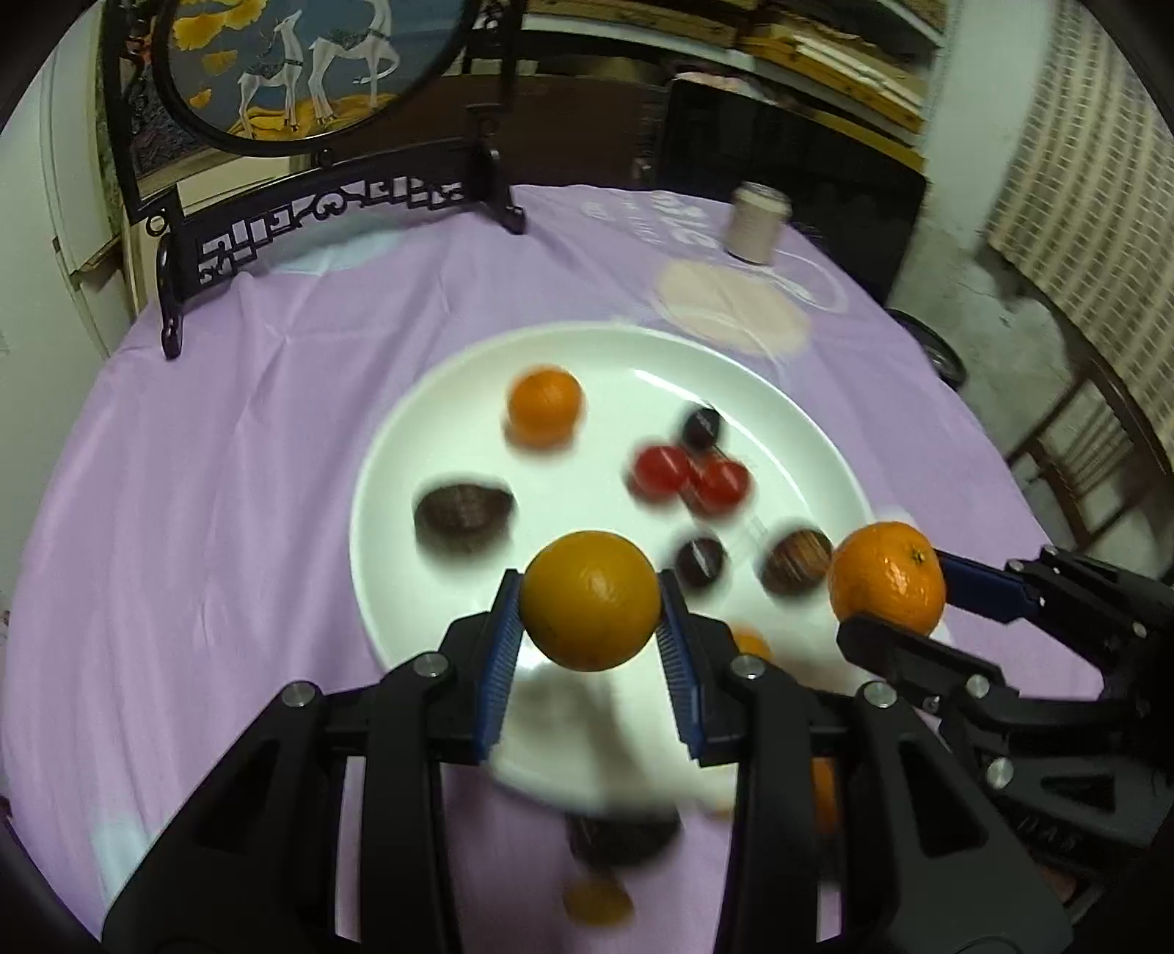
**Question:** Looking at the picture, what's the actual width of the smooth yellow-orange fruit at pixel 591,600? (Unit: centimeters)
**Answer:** Best guess: 3 cm.

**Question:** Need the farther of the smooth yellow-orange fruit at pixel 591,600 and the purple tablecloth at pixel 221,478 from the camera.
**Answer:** The purple tablecloth is the farther one.

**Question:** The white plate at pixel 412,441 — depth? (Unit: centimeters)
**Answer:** Roughly 21 cm.

